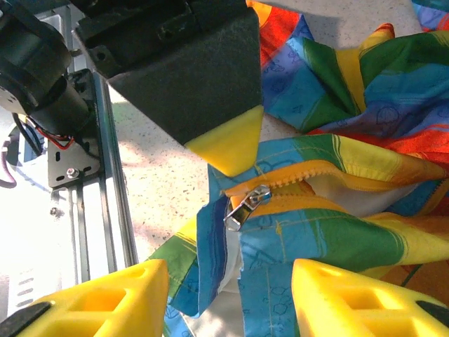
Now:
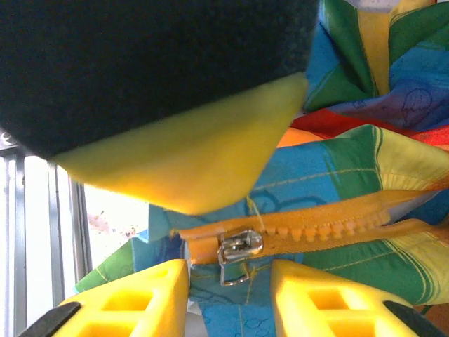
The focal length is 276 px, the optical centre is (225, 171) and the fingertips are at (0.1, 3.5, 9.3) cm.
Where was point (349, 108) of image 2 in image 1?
[334, 126]
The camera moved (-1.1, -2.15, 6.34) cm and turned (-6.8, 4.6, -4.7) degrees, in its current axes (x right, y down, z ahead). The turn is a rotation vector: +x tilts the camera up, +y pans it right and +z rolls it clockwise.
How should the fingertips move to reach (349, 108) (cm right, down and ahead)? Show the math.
In image 1: (334, 126)
Lens distortion: small
Without the rotation = (334, 126) rotated by (6.8, -4.6, 4.7) degrees = (316, 102)
Parallax in x = 316 - 349 = -33 px
Pixels from centre = 316 - 225 = 91 px
Depth = (focal length × move right - pixels from centre × move ahead) / parallax = (276 × (-1.1) - 91 × 6.34) / (-33) = (-303.6 - 576.94) / (-33) = -880.54 / (-33) = 26.7 cm
Right of the camera = (x - centre x) × depth / focal length = (349 - 225) × 26.7 / 276 = 12.0 cm
Down from the camera = (y - centre y) × depth / focal length = (108 - 171) × 26.7 / 276 = -6.1 cm
Offset = (right, down, depth) - fingertips = (12.0, -6.1, 26.7) - (0.1, 3.5, 9.3) = (11.9, -9.6, 17.4) cm
If I closed now, would that point be between the fingertips? no
